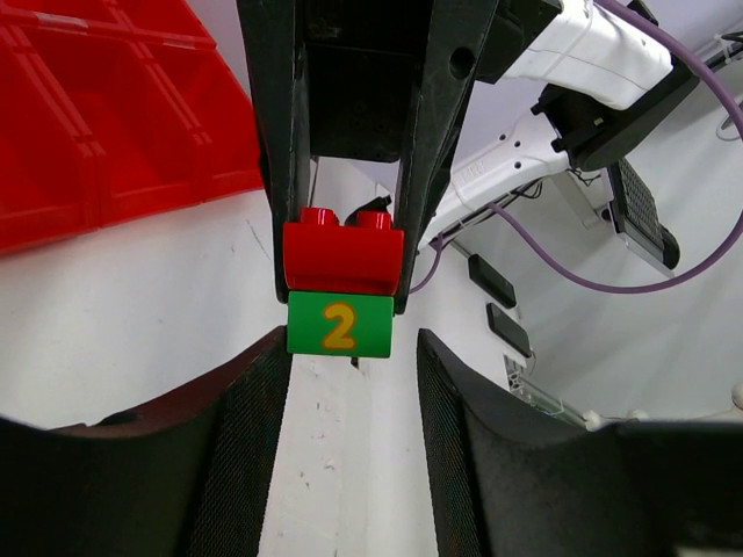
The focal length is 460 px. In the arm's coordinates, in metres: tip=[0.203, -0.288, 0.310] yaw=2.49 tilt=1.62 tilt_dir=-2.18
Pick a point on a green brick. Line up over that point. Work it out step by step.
Green brick: pixel (320, 316)
Going straight down, the gripper lands at: (351, 335)
Gap right in the picture ≈ -0.016 m
Gap up in the picture ≈ -0.005 m (measured in the arm's xy plane; from this camera angle, the point appears above the landing spot)
Picture right, in the arm's axes = (cos(yaw), sin(yaw)) = (cos(2.49), sin(2.49)) = (-0.795, 0.606)
Picture up, in the arm's axes = (-sin(yaw), cos(yaw)) = (-0.606, -0.795)
Move = gap right * picture right + gap up * picture up = -0.016 * (-0.795, 0.606) + (-0.005) * (-0.606, -0.795) = (0.016, -0.006) m
Goal = tip + move = (0.203, -0.288) + (0.016, -0.006) = (0.219, -0.294) m
Distance to move = sqrt(0.016^2 + (-0.006)^2) = 0.017 m
Lined up before the move (within 0.02 m)? 0.017 < 0.02, so yes
